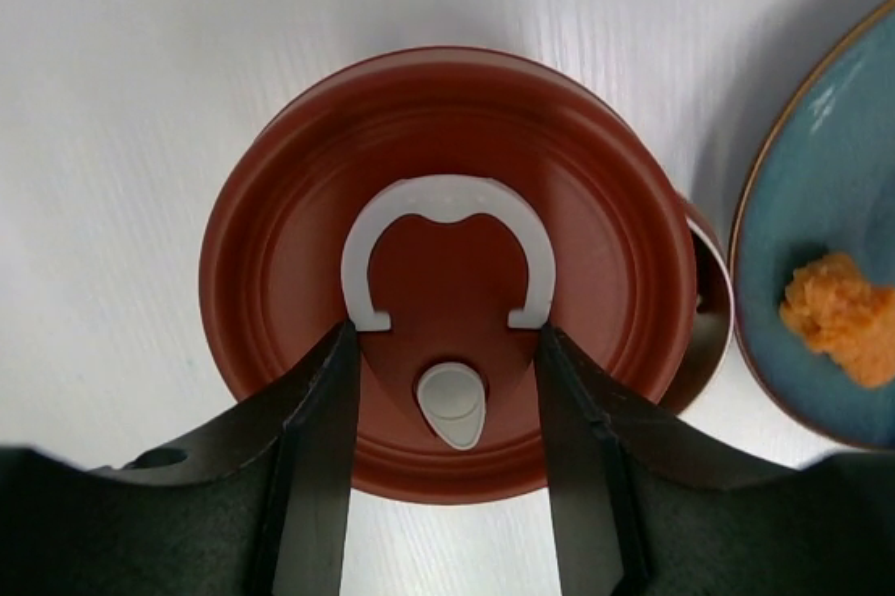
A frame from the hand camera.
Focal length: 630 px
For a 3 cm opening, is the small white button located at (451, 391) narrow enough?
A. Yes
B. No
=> A
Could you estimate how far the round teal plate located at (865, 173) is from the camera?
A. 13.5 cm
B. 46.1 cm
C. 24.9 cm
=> C
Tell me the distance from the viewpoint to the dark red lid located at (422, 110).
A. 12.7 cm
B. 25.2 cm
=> A
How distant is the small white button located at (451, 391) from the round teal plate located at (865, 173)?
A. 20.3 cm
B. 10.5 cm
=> A
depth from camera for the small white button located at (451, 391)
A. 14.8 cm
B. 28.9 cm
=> A
